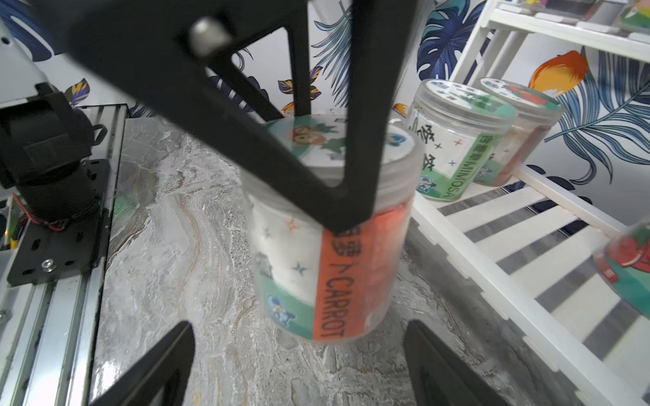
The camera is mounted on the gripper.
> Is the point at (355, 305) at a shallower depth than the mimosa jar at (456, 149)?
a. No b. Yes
b.
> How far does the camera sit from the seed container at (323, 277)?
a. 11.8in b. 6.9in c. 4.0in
c.
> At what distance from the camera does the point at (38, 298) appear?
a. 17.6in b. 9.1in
b.
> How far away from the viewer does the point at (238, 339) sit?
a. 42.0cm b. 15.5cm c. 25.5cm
c.
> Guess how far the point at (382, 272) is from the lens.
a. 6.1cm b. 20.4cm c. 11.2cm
c.
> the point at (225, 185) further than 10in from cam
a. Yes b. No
a.
